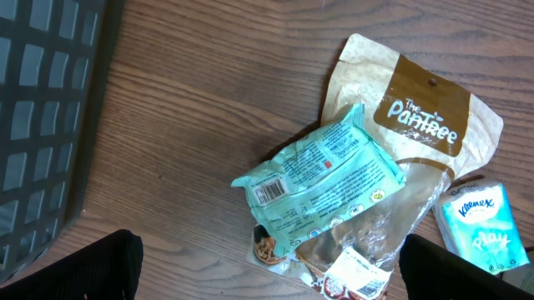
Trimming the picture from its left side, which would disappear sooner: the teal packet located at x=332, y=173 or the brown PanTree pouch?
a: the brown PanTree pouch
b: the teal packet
b
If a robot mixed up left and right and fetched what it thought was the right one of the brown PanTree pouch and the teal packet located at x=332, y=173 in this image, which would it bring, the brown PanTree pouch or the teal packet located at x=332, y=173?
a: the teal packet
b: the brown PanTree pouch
a
